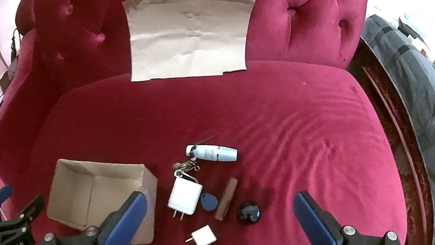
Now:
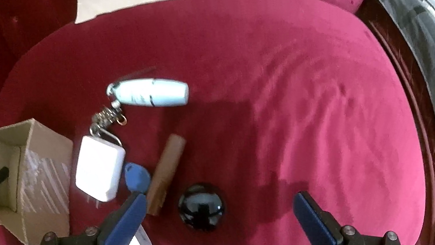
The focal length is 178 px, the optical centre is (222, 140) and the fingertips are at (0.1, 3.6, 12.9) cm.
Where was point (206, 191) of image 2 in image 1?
[251, 204]
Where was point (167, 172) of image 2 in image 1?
[229, 197]
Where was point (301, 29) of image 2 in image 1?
[301, 103]
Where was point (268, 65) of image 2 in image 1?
[280, 134]
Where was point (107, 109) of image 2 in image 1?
[188, 161]
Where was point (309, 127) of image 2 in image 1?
[304, 170]
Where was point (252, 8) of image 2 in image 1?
[270, 90]
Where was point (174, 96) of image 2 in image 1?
[230, 155]
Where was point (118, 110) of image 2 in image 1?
[195, 162]
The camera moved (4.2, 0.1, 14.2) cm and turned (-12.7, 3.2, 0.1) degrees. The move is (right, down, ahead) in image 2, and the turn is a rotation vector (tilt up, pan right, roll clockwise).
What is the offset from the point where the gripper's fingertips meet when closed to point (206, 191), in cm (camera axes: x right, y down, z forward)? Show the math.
Same point in image 1: (251, 204)
Lens distortion: too large to triangulate
Depth by eye ≈ 12.0 cm
Right of the camera ≈ -1.1 cm
Down from the camera ≈ 3.6 cm
From the fingertips = (right, down, depth) − fingertips = (-1.1, 3.6, 12.0) − (0.1, 3.6, 12.9) = (-1.2, 0.0, -0.9) cm
Would the fingertips close on that exact spot? yes
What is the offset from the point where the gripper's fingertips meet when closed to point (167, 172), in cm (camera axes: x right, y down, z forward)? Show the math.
Same point in image 1: (229, 197)
Lens distortion: small
Corrected for the turn = (229, 197) rotated by (12.7, -3.2, -0.1) degrees = (219, 156)
Parallax in x = 219 − 167 = 52 px
Pixels from centre = 219 − 222 = -3 px
Depth = (focal length × move right − pixels from centre × move ahead) ÷ parallax = (178 × 4.2 − (-3) × 14.2) ÷ 52 = (747.6 − (-42.6)) ÷ 52 = 790.2 ÷ 52 = 15.2 cm
Right of the camera ≈ -4.9 cm
Down from the camera ≈ 2.9 cm
From the fingertips = (right, down, depth) − fingertips = (-4.9, 2.9, 15.2) − (0.1, 3.6, 12.9) = (-5.0, -0.7, 2.3) cm
Would the fingertips close on that exact spot? no
